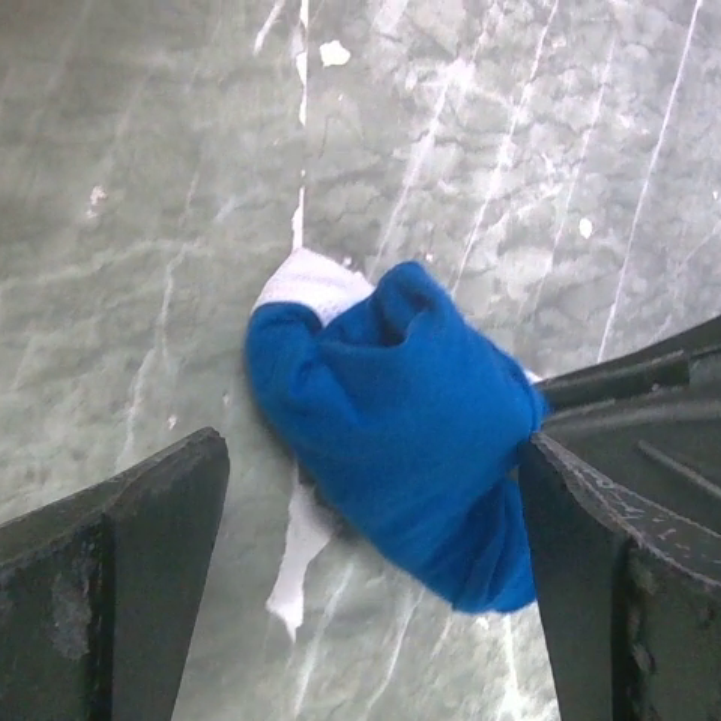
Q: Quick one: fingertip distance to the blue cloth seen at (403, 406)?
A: The fingertips are 0.5 in from the blue cloth seen at (403, 406).
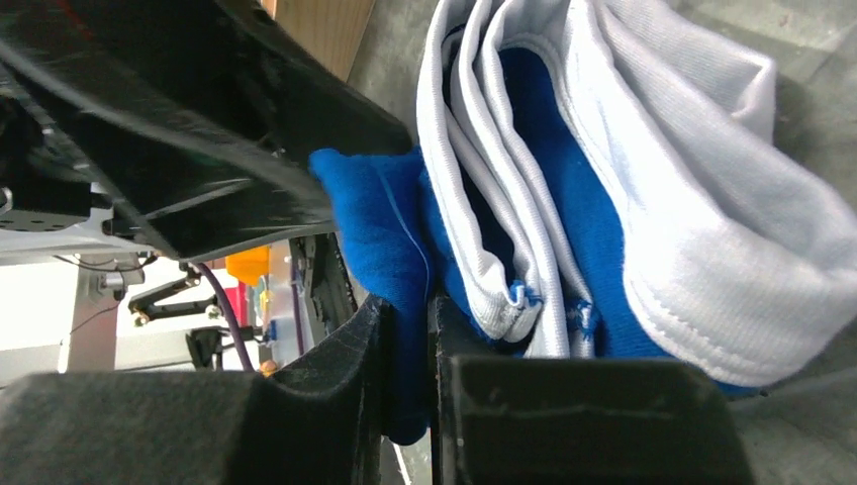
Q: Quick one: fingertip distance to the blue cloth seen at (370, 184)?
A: The fingertips are 1.7 in from the blue cloth seen at (370, 184).
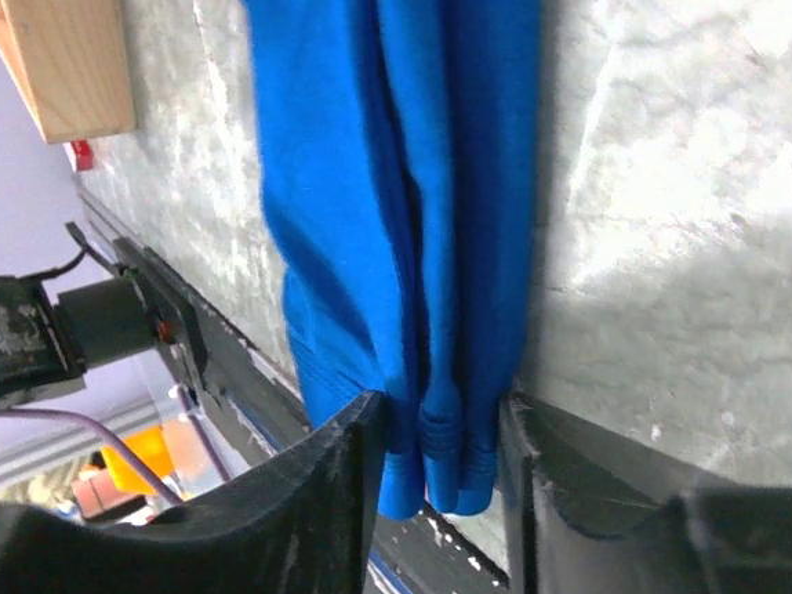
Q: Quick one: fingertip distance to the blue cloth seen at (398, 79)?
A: The fingertips are 3.0 in from the blue cloth seen at (398, 79).
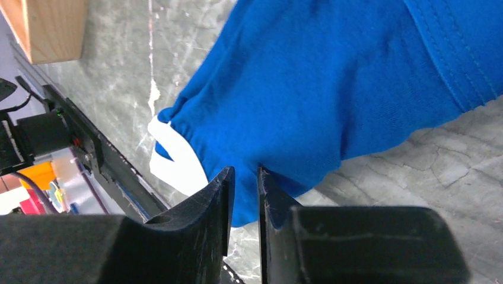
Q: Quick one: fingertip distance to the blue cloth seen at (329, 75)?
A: The fingertips are 3.0 in from the blue cloth seen at (329, 75).
